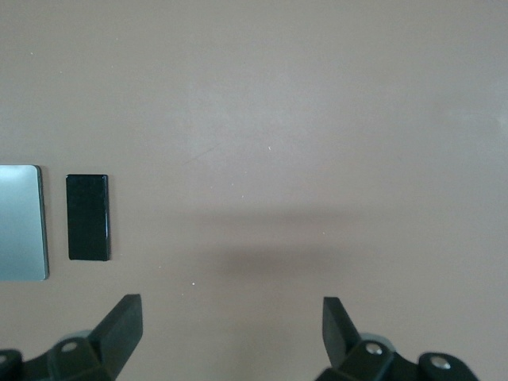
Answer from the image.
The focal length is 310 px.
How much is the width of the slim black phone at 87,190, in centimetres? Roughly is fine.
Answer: 8
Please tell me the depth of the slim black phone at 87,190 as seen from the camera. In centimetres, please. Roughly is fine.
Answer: 54
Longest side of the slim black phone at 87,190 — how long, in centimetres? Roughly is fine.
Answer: 15
